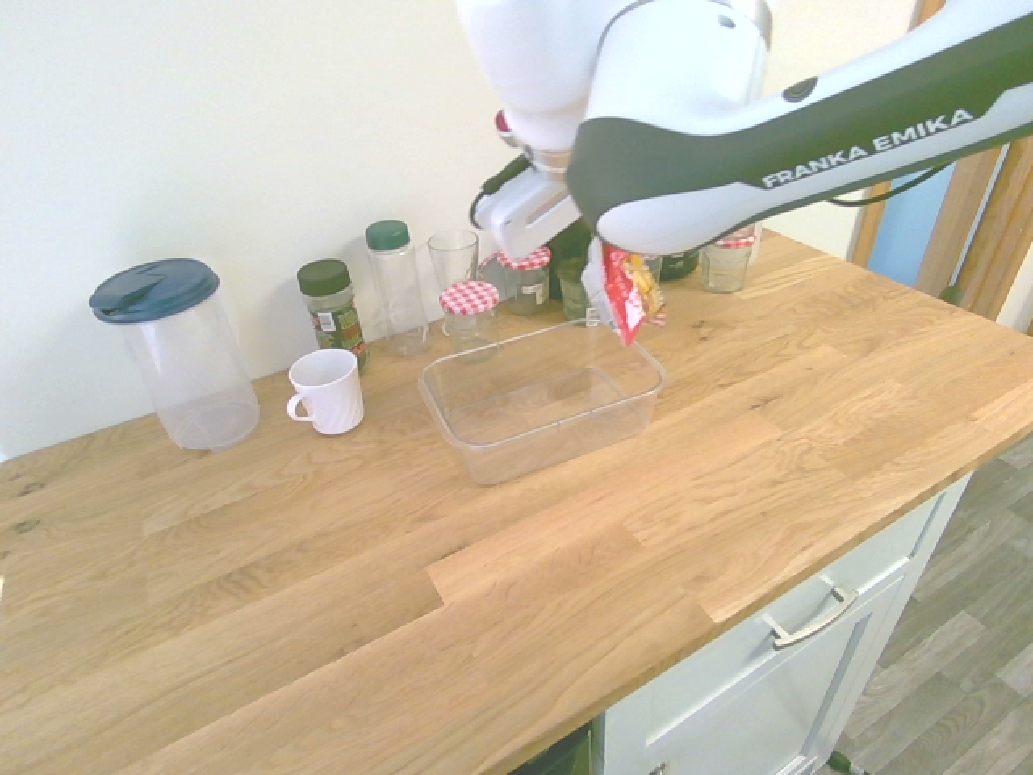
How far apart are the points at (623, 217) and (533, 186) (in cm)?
17.9
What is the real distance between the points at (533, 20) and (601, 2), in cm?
3.9
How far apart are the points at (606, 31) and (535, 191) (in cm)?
15.5
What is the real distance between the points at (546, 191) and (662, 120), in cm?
19.3
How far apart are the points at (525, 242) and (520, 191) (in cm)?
5.7
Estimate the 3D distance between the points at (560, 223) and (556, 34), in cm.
21.6
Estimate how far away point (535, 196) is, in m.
0.510
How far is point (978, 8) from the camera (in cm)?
23.5
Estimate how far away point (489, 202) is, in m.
0.510
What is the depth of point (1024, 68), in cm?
23.3
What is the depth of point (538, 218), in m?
0.540
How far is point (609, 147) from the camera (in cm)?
33.6
